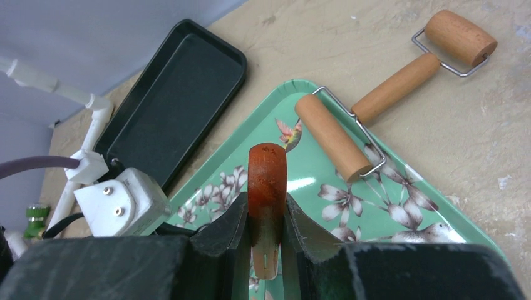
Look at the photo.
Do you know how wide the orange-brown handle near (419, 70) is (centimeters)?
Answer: 2.3 cm
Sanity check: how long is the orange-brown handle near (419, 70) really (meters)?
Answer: Approximately 0.091 m.
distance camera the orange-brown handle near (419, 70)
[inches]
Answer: 10.3 in.
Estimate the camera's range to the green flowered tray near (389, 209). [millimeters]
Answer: Looks like 262 mm.
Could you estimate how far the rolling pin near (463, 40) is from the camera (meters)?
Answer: It's 0.246 m away.
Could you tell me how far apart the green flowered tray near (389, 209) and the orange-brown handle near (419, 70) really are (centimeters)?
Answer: Best guess: 13.8 cm.
